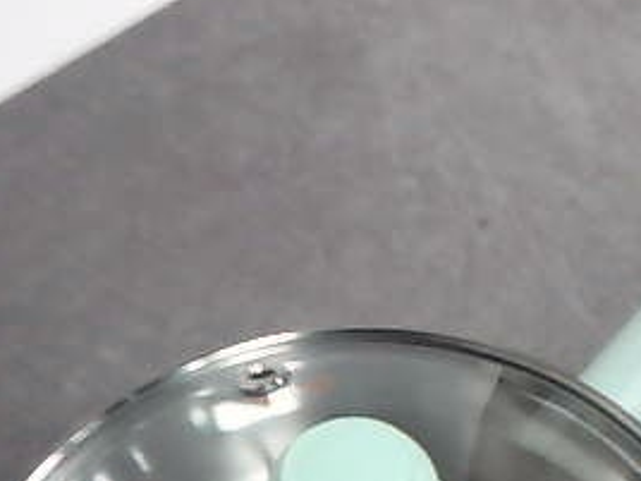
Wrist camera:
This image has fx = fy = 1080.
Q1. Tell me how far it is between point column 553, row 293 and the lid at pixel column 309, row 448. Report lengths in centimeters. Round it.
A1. 32cm

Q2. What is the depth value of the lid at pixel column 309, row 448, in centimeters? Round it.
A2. 20cm

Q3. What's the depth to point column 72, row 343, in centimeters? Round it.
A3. 49cm

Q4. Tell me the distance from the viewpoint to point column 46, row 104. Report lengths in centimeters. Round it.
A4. 64cm

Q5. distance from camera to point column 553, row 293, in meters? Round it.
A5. 0.50m

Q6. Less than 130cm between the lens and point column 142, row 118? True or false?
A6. true

